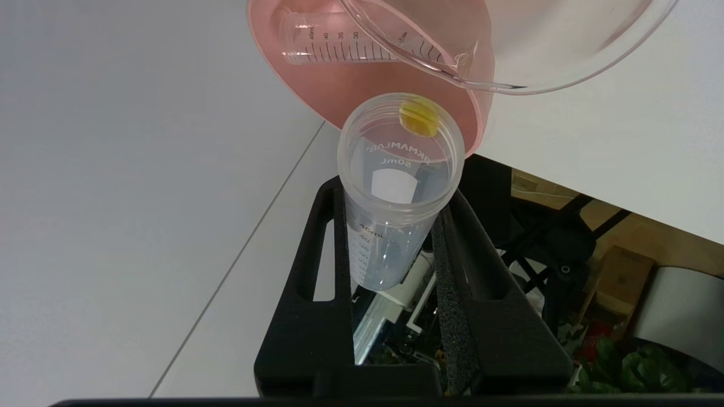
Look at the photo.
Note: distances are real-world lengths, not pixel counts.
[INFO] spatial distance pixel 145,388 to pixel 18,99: 0.302 meters
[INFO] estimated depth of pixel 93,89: 0.220 meters
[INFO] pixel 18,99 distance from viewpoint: 0.192 meters
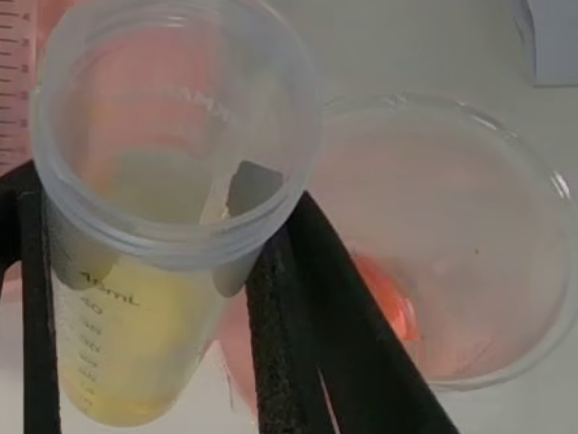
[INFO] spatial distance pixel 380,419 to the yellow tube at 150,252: 0.031 meters
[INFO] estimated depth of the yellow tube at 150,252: 0.098 meters
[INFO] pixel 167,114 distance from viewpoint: 0.114 meters
